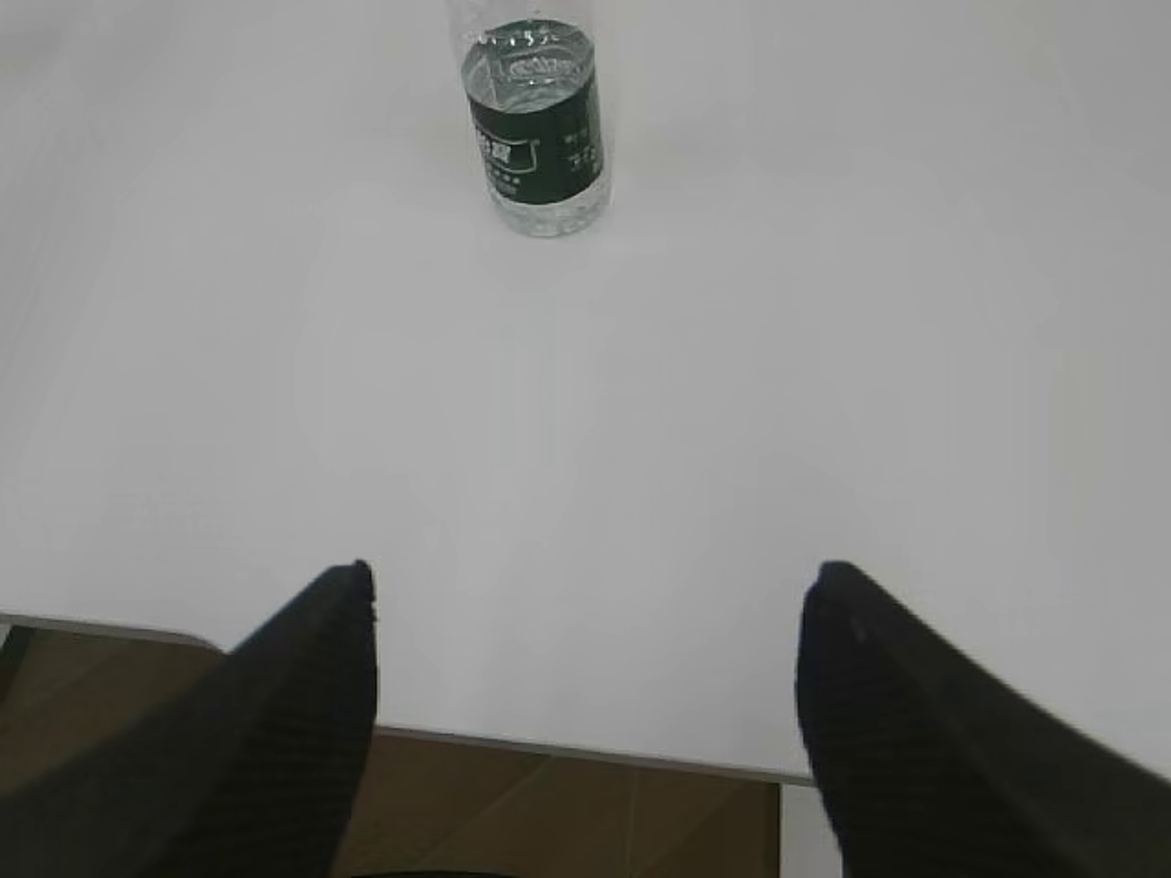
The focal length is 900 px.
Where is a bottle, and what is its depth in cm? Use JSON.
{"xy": [522, 50], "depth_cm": 35.6}
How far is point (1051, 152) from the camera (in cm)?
45.3
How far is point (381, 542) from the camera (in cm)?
35.9
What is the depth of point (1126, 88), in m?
0.47
